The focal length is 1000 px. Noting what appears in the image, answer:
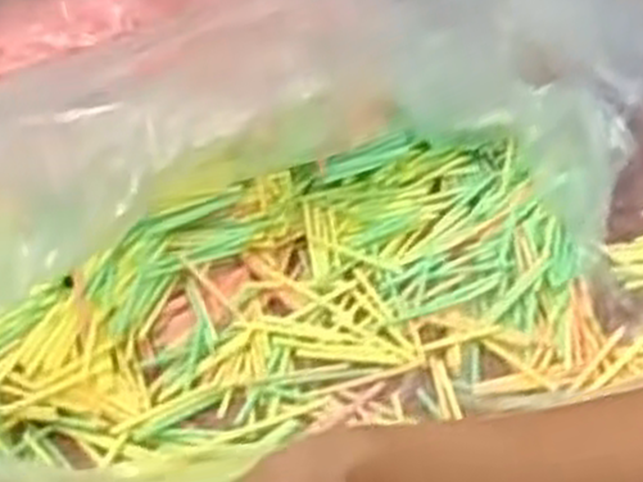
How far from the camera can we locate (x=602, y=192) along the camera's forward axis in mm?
607

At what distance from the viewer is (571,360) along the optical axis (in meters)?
0.523

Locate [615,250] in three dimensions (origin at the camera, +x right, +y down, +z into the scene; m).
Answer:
(0.167, 0.008, 0.602)

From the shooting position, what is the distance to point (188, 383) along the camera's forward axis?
519 mm

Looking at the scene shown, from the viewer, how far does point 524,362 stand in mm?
525

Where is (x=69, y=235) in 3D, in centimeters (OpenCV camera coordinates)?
(-11.7, -0.2, 45.9)

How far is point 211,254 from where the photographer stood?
586 millimetres

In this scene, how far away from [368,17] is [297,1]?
0.053 m

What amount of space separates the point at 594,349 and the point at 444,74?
0.646 ft

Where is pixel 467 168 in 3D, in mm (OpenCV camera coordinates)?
(94, -45, 679)

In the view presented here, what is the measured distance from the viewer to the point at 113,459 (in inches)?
18.89

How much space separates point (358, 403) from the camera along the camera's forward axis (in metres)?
0.505

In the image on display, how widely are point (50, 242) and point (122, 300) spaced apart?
106mm

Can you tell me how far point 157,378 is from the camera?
52.3 cm

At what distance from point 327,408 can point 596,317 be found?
0.493 ft

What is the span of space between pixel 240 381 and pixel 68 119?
159 mm

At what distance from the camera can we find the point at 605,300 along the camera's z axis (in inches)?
21.64
